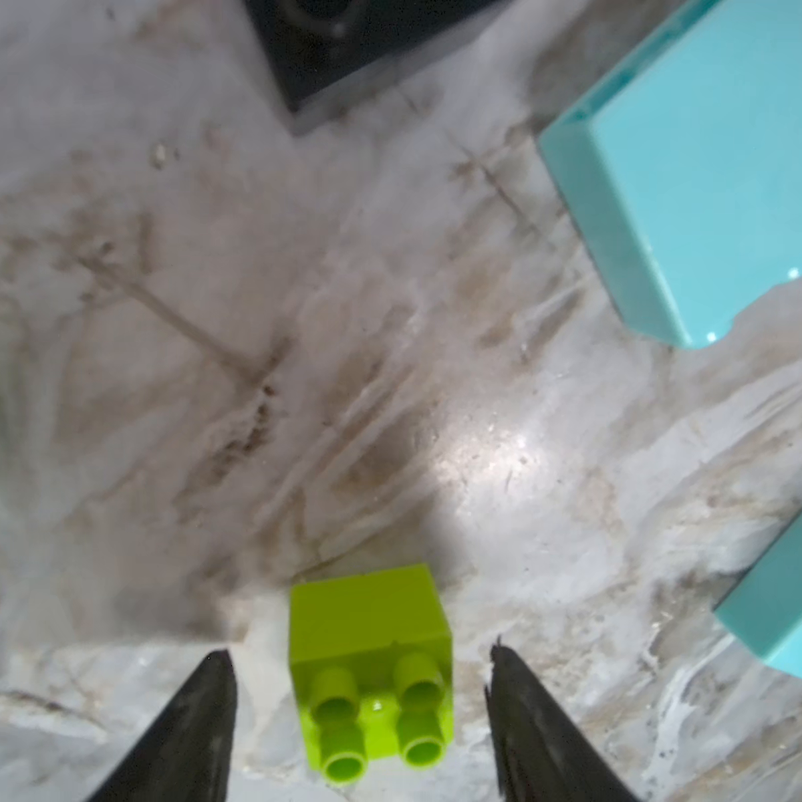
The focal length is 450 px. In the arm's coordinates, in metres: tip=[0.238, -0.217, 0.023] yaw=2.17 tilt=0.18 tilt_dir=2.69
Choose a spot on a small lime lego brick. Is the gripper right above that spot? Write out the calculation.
Small lime lego brick: pixel (368, 623)
Going straight down, the gripper lands at: (363, 671)
Offset right in the picture ≈ 0.002 m
Offset up in the picture ≈ 0.013 m
Picture right, in the arm's axes = (cos(yaw), sin(yaw)) = (cos(2.17), sin(2.17)) = (-0.564, 0.826)
Picture up, in the arm's axes = (-sin(yaw), cos(yaw)) = (-0.826, -0.564)
Move = offset right · picture right + offset up · picture up = 0.002 · (-0.564, 0.826) + 0.013 · (-0.826, -0.564) = (-0.012, -0.006) m
Target = tip + move = (0.238, -0.217) + (-0.012, -0.006) = (0.226, -0.223) m
Length of the move = √((-0.012)² + (-0.006)²) = 0.013 m
Lined up (within 0.02 m)? 0.013 < 0.02, so yes
